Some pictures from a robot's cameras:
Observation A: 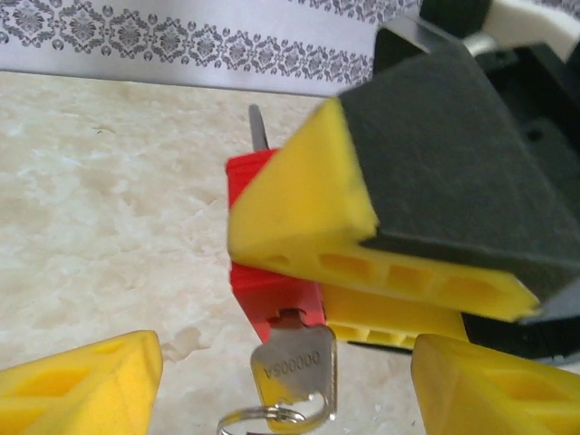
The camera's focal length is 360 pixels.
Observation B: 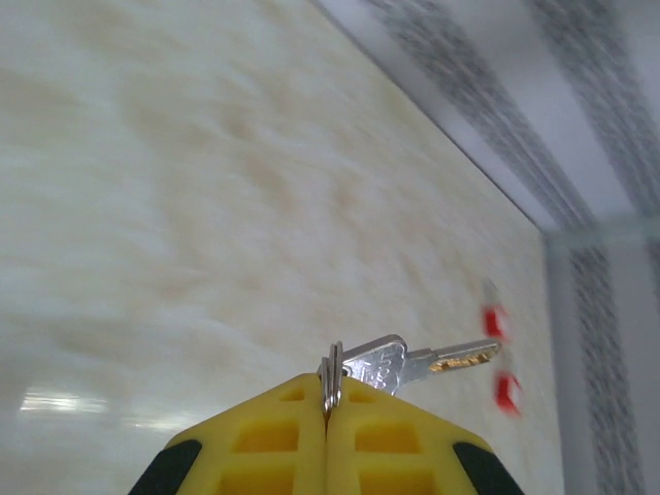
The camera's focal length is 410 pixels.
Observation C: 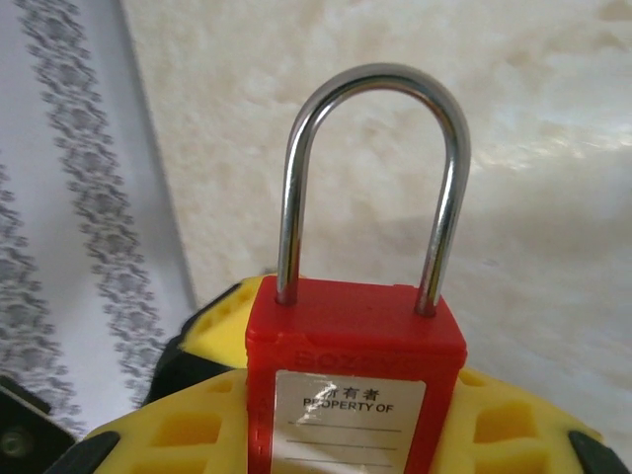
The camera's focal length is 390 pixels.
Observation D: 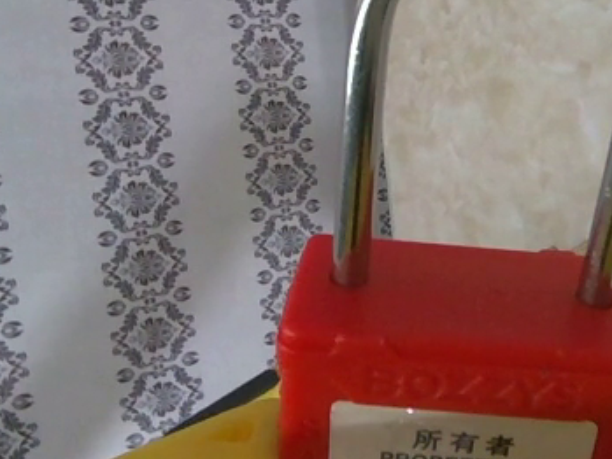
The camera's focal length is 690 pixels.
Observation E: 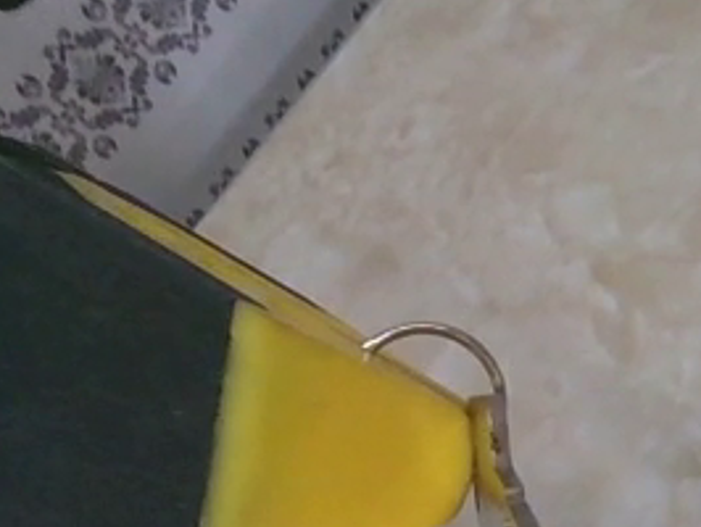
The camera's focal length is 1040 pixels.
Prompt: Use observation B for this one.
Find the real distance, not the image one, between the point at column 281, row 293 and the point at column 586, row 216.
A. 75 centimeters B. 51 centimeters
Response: A

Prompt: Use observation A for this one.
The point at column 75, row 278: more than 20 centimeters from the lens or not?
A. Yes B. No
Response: A

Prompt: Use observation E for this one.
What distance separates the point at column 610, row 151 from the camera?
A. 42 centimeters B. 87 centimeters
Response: A

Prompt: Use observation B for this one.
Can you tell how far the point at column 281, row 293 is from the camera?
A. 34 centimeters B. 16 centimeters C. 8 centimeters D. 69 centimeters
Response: A

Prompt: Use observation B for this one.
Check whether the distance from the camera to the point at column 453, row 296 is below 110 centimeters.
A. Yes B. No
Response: A

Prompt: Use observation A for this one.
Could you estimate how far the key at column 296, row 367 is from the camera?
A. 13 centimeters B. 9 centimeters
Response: B

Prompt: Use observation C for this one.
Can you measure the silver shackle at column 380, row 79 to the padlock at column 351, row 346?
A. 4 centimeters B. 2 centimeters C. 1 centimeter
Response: A

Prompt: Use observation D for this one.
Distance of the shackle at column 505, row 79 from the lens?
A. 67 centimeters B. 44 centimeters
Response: B

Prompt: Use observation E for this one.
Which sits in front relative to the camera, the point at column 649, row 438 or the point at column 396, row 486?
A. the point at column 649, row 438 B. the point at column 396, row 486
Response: B

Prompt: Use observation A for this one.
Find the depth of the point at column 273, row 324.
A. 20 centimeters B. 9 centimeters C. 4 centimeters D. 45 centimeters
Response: B

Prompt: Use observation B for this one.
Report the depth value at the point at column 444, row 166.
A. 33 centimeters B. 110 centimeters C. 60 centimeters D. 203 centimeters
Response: C

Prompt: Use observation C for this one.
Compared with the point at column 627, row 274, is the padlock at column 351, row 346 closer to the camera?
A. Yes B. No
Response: A

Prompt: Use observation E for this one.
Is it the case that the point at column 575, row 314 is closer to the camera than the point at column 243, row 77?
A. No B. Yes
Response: B

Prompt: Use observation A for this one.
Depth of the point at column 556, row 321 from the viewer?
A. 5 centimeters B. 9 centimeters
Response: B

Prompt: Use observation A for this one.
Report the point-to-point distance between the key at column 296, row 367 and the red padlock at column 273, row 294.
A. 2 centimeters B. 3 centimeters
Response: A

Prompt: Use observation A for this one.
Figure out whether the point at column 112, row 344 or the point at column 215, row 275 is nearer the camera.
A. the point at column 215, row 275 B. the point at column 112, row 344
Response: B

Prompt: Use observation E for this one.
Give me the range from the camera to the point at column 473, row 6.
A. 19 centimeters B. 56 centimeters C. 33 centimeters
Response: B

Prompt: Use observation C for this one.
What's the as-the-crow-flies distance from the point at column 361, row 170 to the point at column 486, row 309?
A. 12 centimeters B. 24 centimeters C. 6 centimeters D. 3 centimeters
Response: A

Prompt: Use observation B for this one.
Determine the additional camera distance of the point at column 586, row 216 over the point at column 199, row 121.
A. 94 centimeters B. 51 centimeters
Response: B

